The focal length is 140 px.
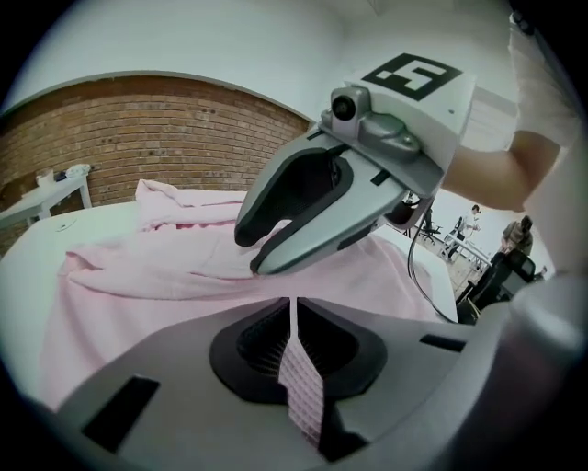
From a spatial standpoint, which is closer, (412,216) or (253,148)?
(412,216)

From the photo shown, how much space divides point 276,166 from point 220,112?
4.298 feet

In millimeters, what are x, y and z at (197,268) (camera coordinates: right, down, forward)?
(-102, 40, 127)

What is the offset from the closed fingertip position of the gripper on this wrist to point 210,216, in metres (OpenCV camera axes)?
(-0.160, -0.079, 0.121)

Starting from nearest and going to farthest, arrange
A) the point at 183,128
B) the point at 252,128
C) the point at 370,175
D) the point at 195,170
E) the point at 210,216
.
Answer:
the point at 370,175
the point at 210,216
the point at 183,128
the point at 195,170
the point at 252,128

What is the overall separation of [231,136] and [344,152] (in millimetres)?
1328

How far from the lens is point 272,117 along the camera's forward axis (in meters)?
1.14

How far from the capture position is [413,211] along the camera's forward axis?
99 millimetres

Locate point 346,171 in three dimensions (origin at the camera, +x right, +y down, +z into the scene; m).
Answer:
(0.040, -0.045, 0.097)

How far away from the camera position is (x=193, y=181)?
1002mm

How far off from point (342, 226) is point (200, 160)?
1.33 metres

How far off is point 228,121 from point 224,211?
46.55 inches

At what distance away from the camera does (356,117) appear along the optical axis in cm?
8.9

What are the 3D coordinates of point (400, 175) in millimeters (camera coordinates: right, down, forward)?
(76, -40, 81)

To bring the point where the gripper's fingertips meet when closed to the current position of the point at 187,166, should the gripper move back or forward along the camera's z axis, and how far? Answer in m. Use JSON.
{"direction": "forward", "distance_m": 0.804}

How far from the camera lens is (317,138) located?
11.5 centimetres

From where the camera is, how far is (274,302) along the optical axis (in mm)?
78

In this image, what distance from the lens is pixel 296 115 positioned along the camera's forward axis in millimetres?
1276

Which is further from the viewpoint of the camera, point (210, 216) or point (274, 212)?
point (210, 216)

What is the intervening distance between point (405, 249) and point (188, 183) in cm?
146.0

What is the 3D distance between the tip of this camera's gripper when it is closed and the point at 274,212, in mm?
75

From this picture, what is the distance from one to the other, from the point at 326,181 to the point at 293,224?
5.6 cm

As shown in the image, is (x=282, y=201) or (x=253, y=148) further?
(x=253, y=148)

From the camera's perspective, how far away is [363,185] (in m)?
0.09

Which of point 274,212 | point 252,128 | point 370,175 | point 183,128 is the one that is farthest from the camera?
point 252,128

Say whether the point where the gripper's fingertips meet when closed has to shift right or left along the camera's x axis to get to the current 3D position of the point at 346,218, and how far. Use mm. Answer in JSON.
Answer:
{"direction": "right", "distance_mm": 26}

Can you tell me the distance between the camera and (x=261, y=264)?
0.10 metres
